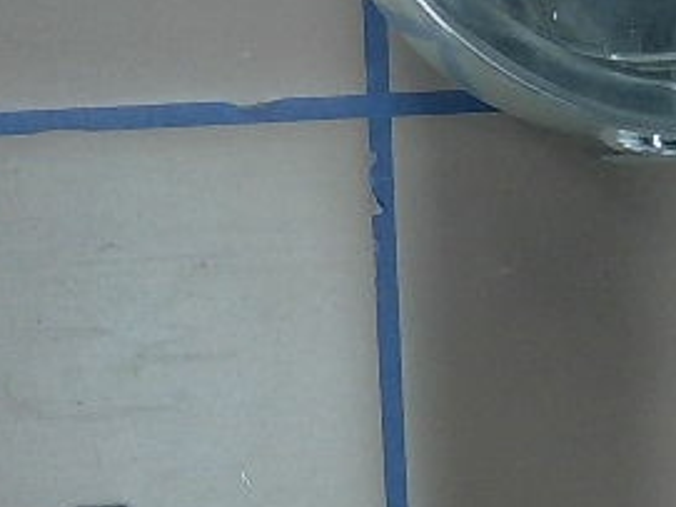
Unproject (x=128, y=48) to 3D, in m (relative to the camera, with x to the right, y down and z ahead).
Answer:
(-0.086, -0.085, 0.488)

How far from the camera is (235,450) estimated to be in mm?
516

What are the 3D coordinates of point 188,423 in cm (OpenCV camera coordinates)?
(-6.5, 7.4, 51.4)

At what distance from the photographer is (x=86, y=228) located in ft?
1.645

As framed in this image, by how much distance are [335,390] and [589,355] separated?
11.2 cm

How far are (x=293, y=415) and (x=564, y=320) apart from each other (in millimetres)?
125

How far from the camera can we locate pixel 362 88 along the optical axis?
48.7cm

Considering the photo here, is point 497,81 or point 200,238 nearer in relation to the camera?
point 497,81

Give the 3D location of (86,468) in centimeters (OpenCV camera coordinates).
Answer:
(-11.0, 9.4, 52.0)

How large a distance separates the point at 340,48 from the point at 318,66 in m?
0.012

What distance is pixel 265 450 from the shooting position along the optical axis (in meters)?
0.515

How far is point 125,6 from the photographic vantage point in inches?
19.09

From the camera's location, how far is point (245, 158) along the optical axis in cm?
49.4

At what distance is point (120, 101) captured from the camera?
0.492 metres

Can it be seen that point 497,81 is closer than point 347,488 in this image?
Yes

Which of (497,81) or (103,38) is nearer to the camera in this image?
(497,81)

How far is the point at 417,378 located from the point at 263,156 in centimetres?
11.7

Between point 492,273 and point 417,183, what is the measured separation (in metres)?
0.050

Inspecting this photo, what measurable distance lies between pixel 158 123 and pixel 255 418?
0.439 feet

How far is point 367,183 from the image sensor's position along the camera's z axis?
0.493 meters

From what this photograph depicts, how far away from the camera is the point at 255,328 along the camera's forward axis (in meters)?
0.506
